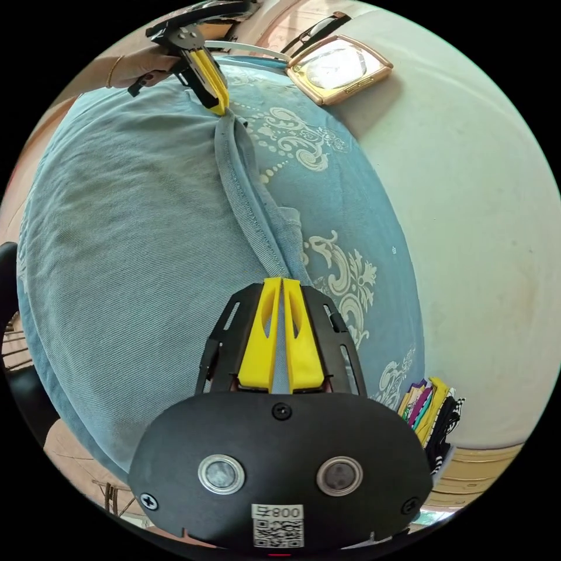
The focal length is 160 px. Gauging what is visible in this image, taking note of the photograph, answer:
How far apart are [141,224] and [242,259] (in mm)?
131

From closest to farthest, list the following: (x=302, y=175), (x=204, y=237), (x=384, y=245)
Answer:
(x=204, y=237), (x=302, y=175), (x=384, y=245)

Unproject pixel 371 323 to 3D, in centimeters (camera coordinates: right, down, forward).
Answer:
(20.2, 7.8, 31.7)

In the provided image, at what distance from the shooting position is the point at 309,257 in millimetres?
256

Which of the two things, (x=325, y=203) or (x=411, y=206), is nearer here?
(x=325, y=203)

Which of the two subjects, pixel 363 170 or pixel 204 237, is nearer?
pixel 204 237

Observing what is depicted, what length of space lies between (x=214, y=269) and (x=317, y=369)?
0.158 meters

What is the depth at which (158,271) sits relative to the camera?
147 millimetres

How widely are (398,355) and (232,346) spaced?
0.504 m

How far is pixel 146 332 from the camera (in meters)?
0.129

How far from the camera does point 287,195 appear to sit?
0.823 feet

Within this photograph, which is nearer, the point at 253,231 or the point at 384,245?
the point at 253,231

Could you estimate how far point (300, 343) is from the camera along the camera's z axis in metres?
0.075

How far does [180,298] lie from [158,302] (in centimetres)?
2.4

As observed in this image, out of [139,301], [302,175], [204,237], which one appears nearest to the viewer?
[139,301]

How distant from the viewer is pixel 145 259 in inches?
5.48

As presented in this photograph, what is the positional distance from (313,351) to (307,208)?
0.259 m

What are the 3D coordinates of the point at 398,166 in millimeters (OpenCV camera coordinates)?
(393, -394, 360)

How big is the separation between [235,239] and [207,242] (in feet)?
0.115

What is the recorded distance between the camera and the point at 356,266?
0.305m

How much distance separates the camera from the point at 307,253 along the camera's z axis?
255mm

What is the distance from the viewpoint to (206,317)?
0.168 m

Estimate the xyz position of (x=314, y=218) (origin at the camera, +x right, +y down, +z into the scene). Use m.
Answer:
(0.062, -0.121, 0.270)
